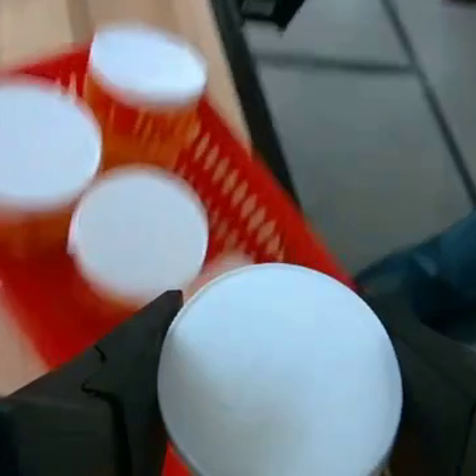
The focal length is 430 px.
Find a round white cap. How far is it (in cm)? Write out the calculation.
Location: (280, 394)
Endpoints: (159, 369), (398, 369)
Apparent size = 398 - 159 = 239 px
Real size ≈ 4.5 cm
Distance from the camera = focal length × real size / apparent size = 430 × 4.5 / 239 = 8.1 cm
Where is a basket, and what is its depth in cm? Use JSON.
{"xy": [258, 226], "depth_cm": 18.8}
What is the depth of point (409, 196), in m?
1.627
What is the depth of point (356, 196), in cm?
151.2
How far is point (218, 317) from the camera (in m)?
0.081
